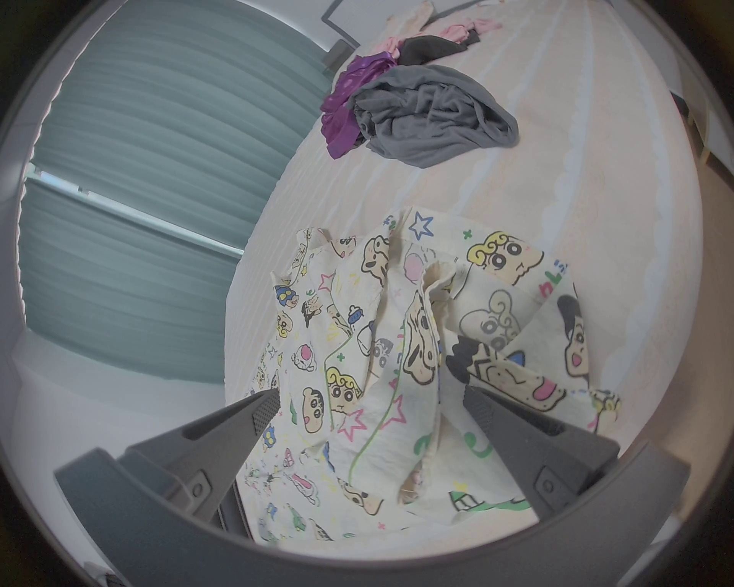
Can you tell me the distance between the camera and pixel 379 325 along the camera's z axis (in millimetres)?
173

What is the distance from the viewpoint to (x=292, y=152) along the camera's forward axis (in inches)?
49.13

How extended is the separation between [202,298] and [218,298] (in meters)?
0.14

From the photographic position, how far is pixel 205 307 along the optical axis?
1.46 m

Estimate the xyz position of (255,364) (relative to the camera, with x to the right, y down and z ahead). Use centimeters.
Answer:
(-25.5, 16.1, 40.5)

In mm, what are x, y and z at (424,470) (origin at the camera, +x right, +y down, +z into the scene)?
(36, 108, 93)

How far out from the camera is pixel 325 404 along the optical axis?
194mm

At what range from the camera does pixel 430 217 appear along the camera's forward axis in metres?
0.15

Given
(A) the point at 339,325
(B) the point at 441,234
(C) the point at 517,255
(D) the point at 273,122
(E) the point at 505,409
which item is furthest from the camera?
(D) the point at 273,122

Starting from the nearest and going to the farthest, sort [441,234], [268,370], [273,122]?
1. [441,234]
2. [268,370]
3. [273,122]

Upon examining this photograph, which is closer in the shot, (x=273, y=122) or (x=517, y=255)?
(x=517, y=255)

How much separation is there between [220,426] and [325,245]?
0.22 metres

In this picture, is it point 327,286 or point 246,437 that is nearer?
point 246,437

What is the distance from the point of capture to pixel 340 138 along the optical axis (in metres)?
0.33

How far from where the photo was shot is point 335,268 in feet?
0.74

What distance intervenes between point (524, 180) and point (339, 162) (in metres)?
0.39

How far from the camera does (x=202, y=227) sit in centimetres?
115.0

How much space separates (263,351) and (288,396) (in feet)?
0.45

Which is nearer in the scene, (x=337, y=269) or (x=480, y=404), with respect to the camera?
(x=480, y=404)

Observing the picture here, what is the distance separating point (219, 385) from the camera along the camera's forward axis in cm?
188.6

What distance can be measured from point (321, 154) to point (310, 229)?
368 mm

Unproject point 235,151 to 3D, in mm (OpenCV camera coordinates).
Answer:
(-917, -996, 1036)

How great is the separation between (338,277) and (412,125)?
0.22 meters
